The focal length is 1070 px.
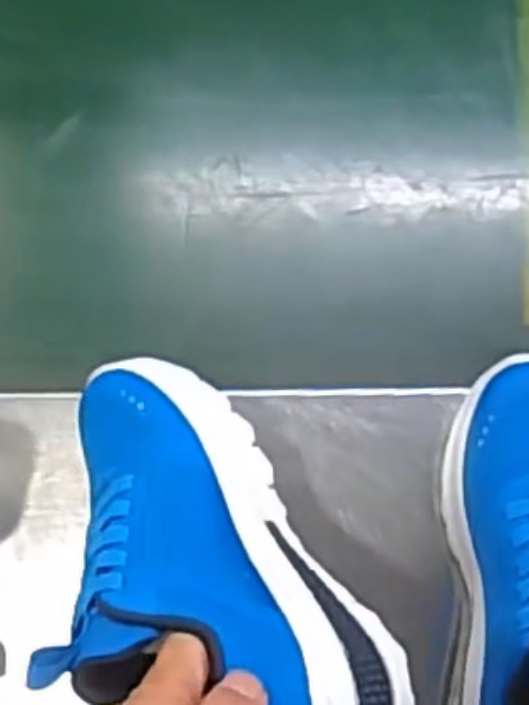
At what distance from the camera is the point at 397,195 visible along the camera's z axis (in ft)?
1.847

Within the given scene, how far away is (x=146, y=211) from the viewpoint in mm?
560

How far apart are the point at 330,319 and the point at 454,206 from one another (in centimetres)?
8.8

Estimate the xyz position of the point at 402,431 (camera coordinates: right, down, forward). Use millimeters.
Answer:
(67, 38, 510)

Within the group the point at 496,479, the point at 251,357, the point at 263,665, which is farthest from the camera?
the point at 251,357

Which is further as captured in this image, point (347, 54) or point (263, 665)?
point (347, 54)

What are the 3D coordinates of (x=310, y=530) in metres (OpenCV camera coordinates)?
(0.022, 0.086, 0.510)

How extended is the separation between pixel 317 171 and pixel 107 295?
0.125 meters

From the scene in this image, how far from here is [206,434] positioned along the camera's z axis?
42.8 centimetres

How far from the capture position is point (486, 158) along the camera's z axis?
56.8 cm

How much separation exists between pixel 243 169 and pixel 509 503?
22.9 centimetres

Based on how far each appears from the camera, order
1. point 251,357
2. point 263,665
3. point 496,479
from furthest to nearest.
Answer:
point 251,357
point 496,479
point 263,665

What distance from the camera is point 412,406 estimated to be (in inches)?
20.11

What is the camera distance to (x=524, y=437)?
45.6 cm

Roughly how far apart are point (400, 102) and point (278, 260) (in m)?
0.107

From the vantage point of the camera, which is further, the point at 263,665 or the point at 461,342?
the point at 461,342

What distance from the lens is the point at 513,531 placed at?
0.439m

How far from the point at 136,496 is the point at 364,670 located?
110 mm

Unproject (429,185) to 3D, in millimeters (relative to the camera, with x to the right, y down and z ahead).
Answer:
(86, -85, 565)

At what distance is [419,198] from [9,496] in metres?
0.256

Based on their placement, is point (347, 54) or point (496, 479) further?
point (347, 54)

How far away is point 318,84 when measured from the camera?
1.902ft

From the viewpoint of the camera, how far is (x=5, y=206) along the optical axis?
55.7 centimetres
